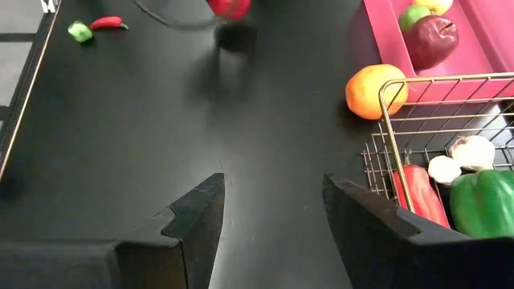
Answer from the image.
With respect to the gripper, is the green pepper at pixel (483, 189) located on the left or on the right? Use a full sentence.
For alignment with the green pepper at pixel (483, 189), the direction of travel is right.
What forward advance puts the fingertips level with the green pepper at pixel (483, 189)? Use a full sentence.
Depth-wise, along the approach, the green pepper at pixel (483, 189) lies in front of the fingers by 0.144 m.
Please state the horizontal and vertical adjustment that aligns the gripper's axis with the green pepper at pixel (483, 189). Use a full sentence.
In the tool frame, pointing the fingers straight at the green pepper at pixel (483, 189) calls for a shift of 0.230 m to the right and 0.088 m down.
